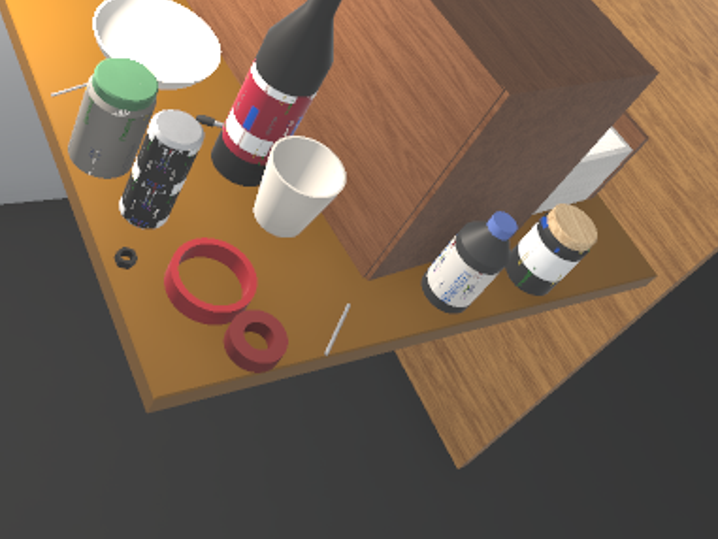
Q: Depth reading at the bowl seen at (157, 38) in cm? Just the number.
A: 110.1
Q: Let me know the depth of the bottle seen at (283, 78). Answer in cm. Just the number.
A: 90.2
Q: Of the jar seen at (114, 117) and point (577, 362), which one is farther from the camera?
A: point (577, 362)
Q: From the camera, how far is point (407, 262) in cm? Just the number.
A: 104.5
